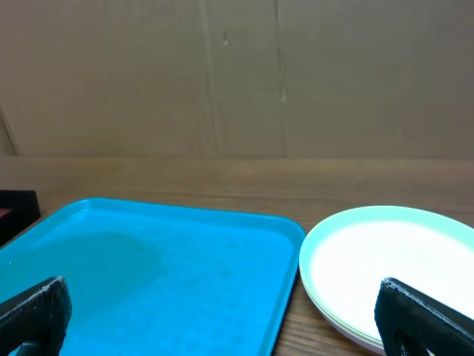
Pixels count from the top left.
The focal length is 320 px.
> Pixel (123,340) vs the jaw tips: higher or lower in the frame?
Pixel (123,340) is lower in the frame.
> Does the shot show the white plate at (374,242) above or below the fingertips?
The white plate at (374,242) appears above the fingertips in the shot.
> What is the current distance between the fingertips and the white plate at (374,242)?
Estimated at 317 millimeters.
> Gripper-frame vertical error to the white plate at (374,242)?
Go 145 millimeters down.
